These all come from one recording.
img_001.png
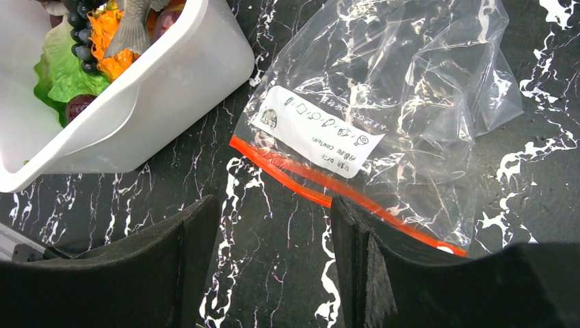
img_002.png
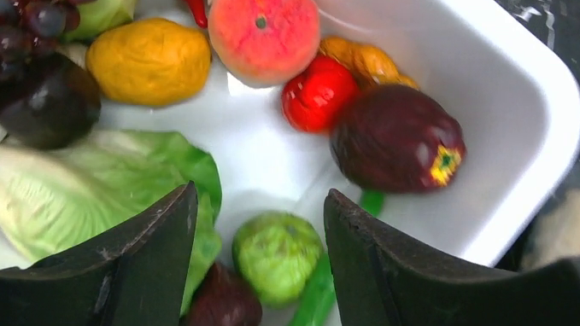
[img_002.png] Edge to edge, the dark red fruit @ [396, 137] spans 7.9 cm.
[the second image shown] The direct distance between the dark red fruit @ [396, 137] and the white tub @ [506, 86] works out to 6.0 cm.
